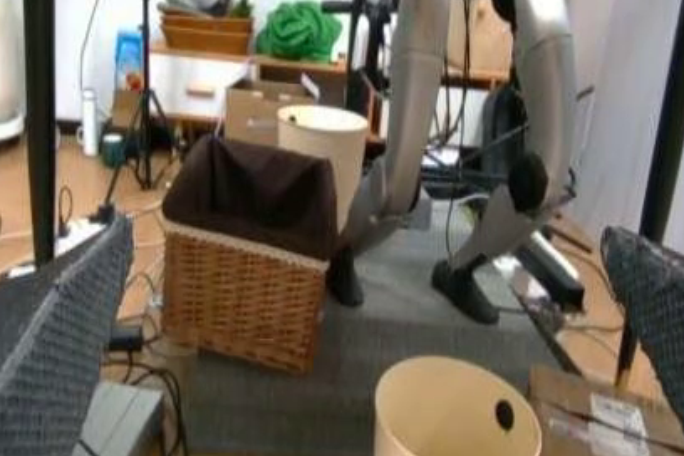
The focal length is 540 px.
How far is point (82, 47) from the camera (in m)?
2.59
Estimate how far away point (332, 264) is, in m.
1.31
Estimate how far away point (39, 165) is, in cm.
97.0
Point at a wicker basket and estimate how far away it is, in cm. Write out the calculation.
Position in the image: (243, 299)
Opposite edges: (164, 279), (318, 319)
Size in pixels = sqrt((318 - 164)**2 + (319 - 279)**2) = 159 px
Actual size ~ 29.5 cm
Distance = focal length * actual size / size in pixels = 540 * 29.5 / 159 = 100.2 cm
